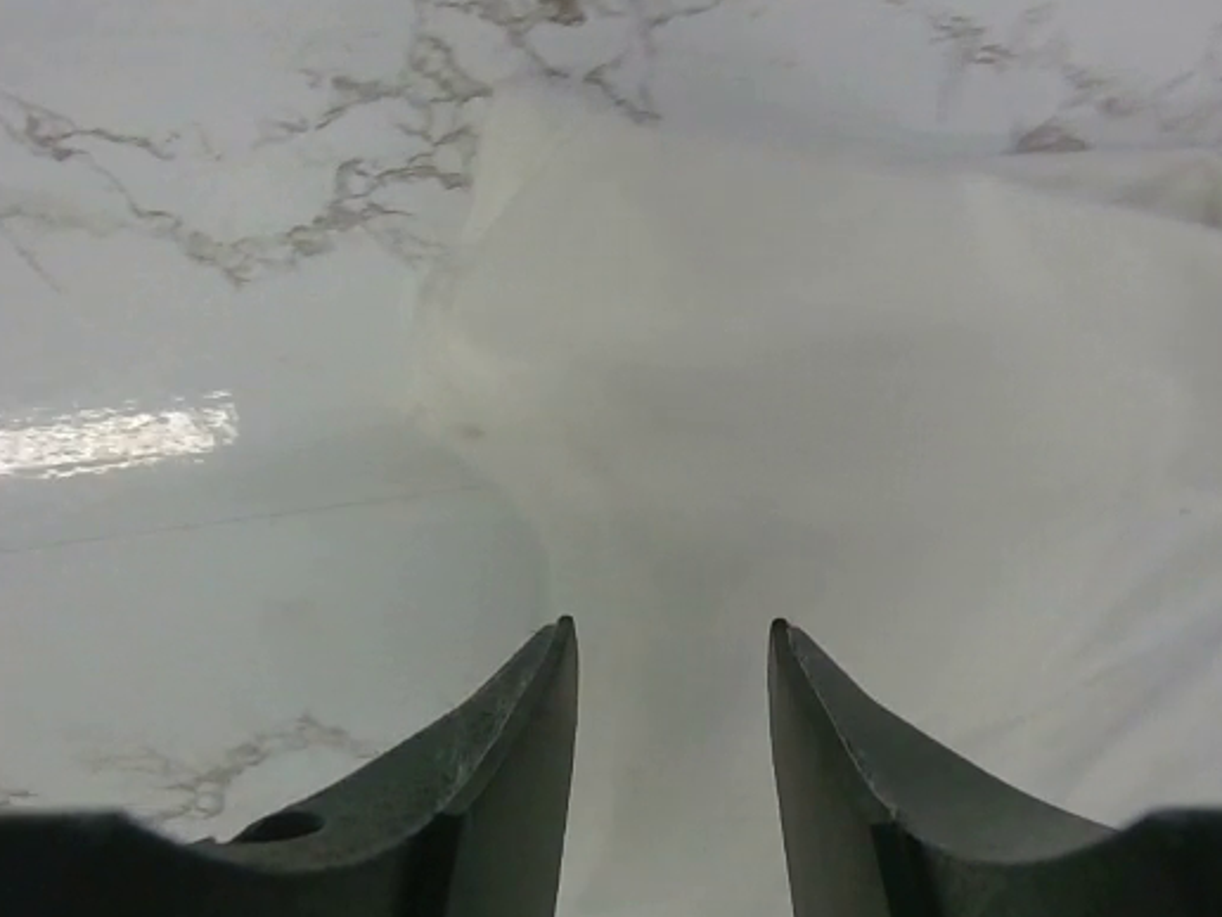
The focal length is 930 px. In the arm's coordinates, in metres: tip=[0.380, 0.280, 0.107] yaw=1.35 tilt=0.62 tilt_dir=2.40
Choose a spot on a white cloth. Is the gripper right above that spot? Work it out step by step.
White cloth: pixel (974, 420)
Where the gripper would land: (548, 490)
Offset right in the picture: about 0.123 m
Offset up in the picture: about 0.008 m
Picture right, in the arm's axes = (cos(yaw), sin(yaw)) = (cos(1.35), sin(1.35)) = (0.219, 0.976)
Picture up, in the arm's axes = (-sin(yaw), cos(yaw)) = (-0.976, 0.219)
Move = offset right * picture right + offset up * picture up = 0.123 * (0.219, 0.976) + 0.008 * (-0.976, 0.219) = (0.019, 0.122) m
New position = tip + move = (0.380, 0.280) + (0.019, 0.122) = (0.399, 0.402) m
Length of the move = sqrt(0.019^2 + 0.122^2) = 0.123 m
Lined up (within 0.02 m)? 0.123 >= 0.02, so no
